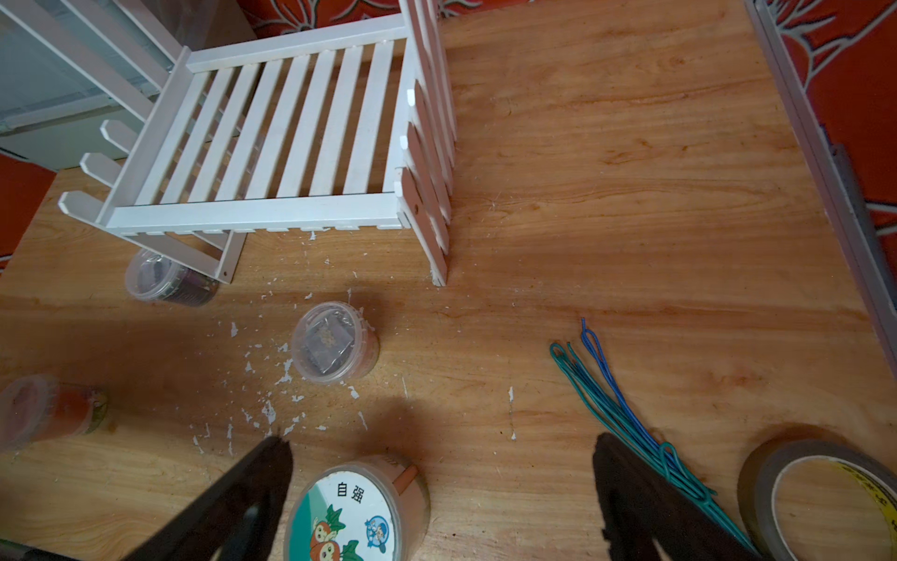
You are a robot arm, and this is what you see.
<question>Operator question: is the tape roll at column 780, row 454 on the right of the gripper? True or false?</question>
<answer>true</answer>
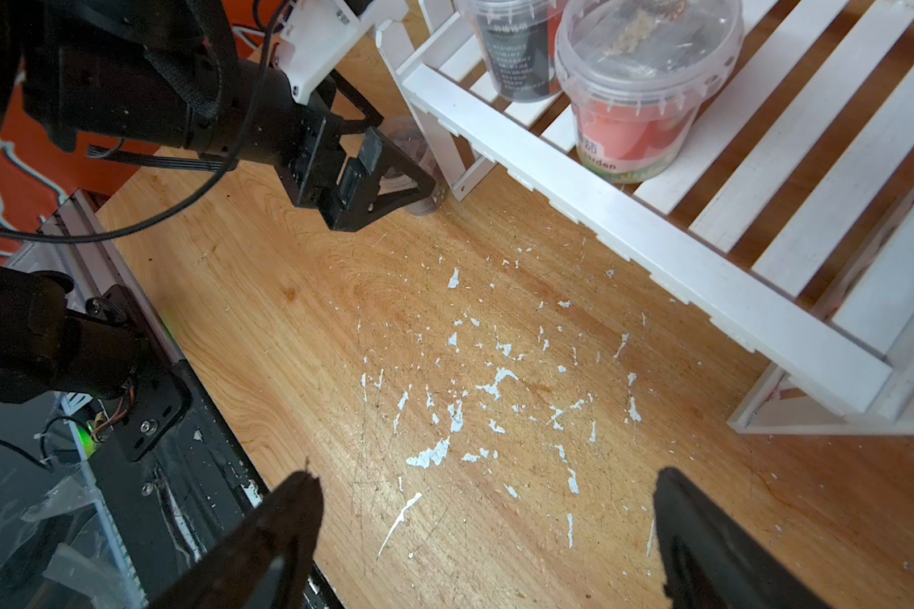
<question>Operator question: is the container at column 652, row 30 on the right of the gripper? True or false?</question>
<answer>true</answer>
